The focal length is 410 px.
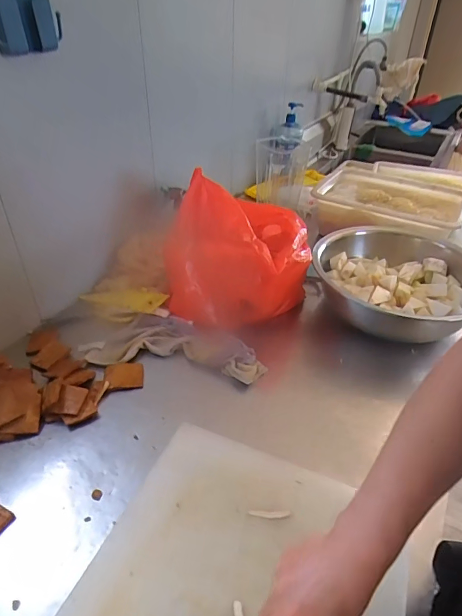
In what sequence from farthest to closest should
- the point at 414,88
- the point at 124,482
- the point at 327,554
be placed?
the point at 414,88 > the point at 124,482 > the point at 327,554

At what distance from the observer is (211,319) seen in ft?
2.750

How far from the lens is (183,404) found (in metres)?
0.695

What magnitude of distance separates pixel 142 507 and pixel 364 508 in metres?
0.299

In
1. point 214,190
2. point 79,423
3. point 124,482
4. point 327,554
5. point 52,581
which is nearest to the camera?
point 327,554

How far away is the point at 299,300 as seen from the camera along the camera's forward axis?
92.3 cm

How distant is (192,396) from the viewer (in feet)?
2.320

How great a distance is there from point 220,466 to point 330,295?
47.1 cm

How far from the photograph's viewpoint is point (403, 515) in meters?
0.358

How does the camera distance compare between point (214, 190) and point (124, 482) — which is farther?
point (214, 190)

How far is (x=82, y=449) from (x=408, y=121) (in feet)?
7.906

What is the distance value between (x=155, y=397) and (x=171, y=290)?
0.268 metres

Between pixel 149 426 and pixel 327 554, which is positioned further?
pixel 149 426

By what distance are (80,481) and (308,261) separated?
569mm

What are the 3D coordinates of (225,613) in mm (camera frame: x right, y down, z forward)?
(-6, 335, 450)

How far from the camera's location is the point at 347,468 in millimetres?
599

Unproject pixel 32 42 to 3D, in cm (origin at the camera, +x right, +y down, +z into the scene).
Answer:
(-30.0, -40.0, 62.0)

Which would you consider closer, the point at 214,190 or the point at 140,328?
the point at 214,190

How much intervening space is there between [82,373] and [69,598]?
1.161 feet

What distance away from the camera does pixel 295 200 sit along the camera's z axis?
4.237 feet

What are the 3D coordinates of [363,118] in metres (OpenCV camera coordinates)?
(0.724, -1.035, 2.244)

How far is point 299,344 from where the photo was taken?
837 mm

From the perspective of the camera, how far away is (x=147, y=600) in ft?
1.510
